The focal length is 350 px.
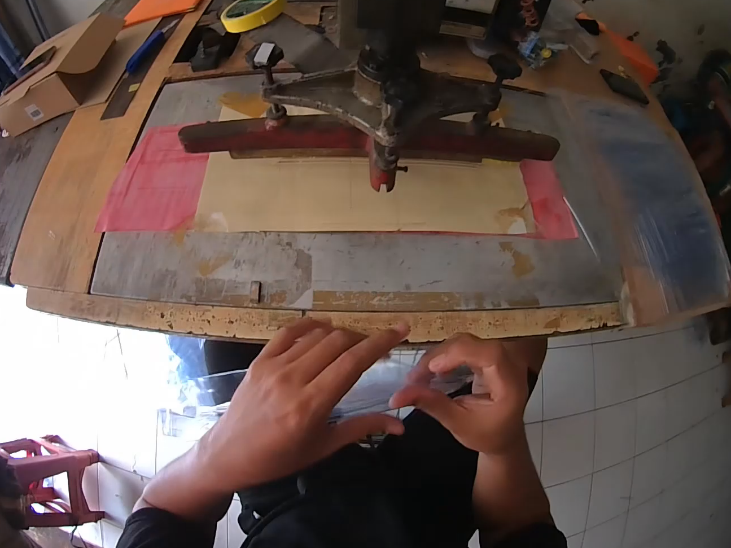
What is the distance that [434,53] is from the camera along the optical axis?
1.851ft

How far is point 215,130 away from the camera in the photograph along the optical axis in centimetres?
35.9

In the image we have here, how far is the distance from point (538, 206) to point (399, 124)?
26.8cm

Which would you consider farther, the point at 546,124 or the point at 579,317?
the point at 546,124

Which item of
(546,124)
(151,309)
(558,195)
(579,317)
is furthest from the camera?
(546,124)

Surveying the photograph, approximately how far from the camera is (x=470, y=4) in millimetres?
410

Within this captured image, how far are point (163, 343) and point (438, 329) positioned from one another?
111.0 centimetres

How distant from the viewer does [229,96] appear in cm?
47.7

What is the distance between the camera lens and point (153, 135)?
444mm

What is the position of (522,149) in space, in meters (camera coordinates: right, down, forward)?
(0.204, -0.155, 0.394)

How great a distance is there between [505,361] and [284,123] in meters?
0.33

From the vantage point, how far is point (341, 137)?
0.39m

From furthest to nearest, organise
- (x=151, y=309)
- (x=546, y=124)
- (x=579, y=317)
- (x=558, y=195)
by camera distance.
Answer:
(x=546, y=124), (x=558, y=195), (x=579, y=317), (x=151, y=309)

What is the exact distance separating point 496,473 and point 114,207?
58.5cm

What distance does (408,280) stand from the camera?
1.290 feet

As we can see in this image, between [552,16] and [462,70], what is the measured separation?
0.781 ft

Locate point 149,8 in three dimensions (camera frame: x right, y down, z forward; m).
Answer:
(-0.546, -0.675, 0.564)

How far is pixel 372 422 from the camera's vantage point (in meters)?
0.25

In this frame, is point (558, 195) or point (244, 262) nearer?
point (244, 262)

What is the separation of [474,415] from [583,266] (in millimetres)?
299

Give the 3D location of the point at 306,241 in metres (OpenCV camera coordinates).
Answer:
(-0.068, -0.037, 0.400)

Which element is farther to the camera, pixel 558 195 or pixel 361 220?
pixel 558 195

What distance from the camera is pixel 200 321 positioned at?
0.36 metres
